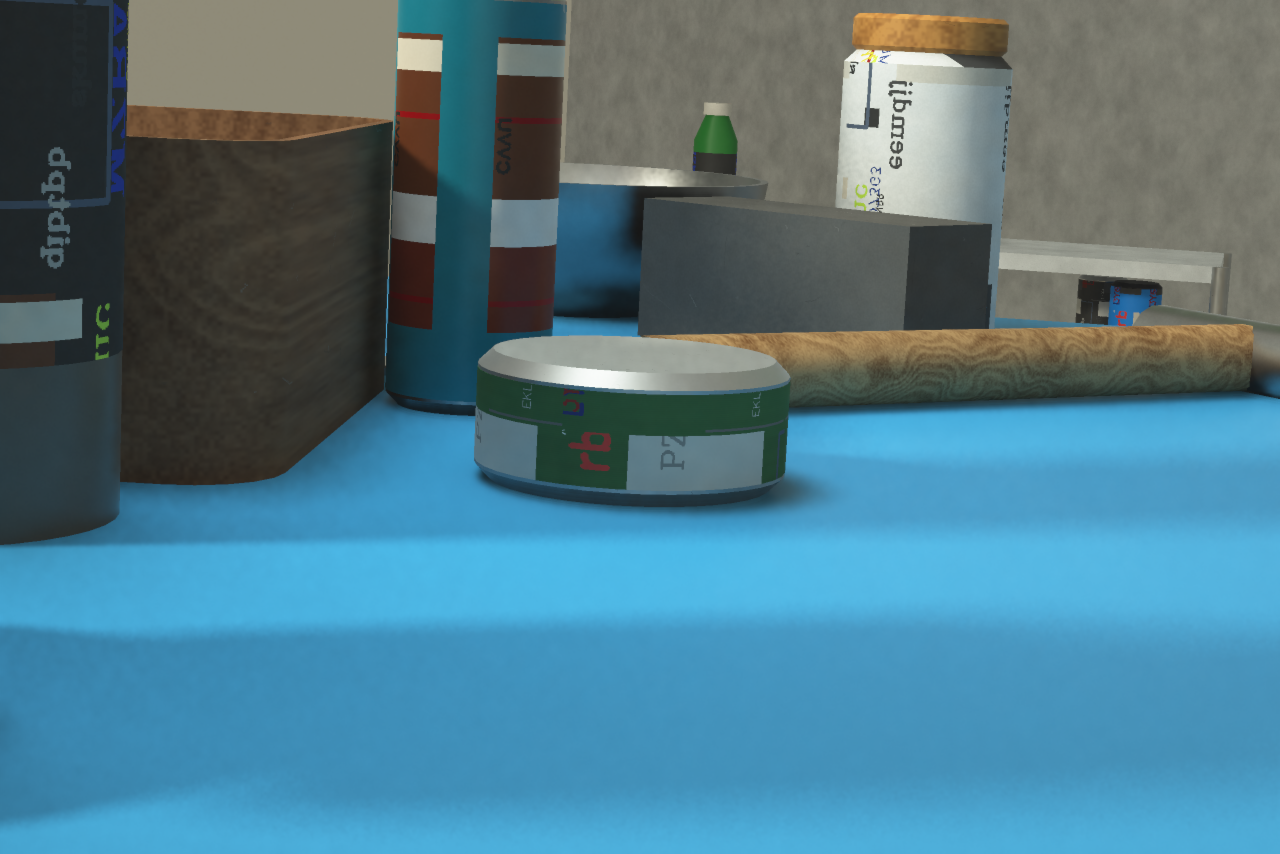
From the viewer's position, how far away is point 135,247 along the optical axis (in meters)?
0.63

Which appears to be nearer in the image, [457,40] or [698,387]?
[698,387]

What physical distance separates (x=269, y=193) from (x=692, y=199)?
39.0cm

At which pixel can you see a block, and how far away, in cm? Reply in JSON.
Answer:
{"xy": [806, 269], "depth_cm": 95.2}

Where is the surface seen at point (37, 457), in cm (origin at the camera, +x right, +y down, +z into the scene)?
(-13.6, 0.7, 56.2)

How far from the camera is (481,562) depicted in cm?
56.6

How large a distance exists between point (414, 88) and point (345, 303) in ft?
0.24

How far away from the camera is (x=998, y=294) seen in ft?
15.32

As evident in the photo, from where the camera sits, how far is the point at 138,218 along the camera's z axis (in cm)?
63.1

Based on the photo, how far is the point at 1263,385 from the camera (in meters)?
0.91

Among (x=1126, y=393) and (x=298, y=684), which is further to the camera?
(x=1126, y=393)

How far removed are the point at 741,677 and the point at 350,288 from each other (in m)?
0.31

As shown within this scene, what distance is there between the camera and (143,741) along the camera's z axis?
41.3cm

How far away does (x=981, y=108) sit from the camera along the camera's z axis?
1.01 meters

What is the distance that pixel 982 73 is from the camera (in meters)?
1.00

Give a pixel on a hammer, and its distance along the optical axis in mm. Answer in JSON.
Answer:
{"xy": [1023, 360], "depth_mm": 861}

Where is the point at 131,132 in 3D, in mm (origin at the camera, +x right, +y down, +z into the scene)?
(-173, -100, 844)

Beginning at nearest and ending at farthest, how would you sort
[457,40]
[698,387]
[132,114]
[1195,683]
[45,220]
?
[1195,683] → [45,220] → [698,387] → [457,40] → [132,114]

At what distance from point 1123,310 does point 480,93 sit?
189.8 cm
